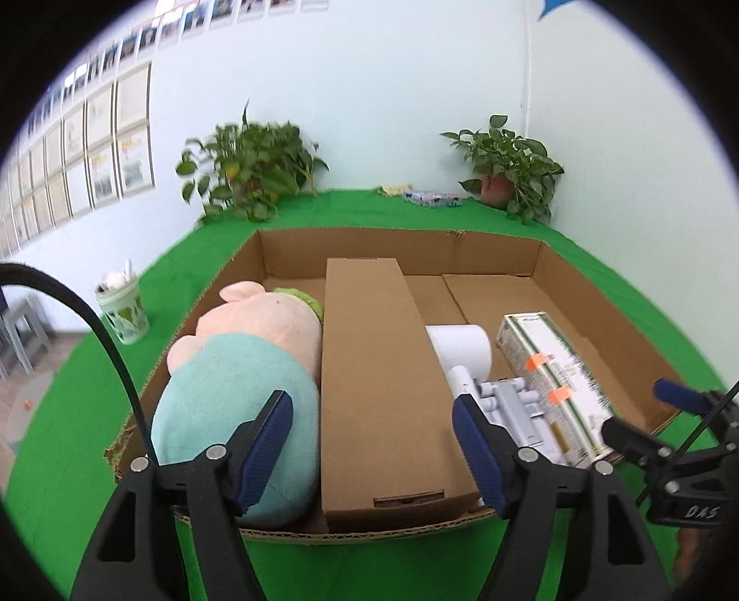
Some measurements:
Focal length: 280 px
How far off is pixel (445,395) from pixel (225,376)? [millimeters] ~122 millimetres
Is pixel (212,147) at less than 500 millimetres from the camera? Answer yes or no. No
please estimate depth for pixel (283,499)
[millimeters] ~106 millimetres
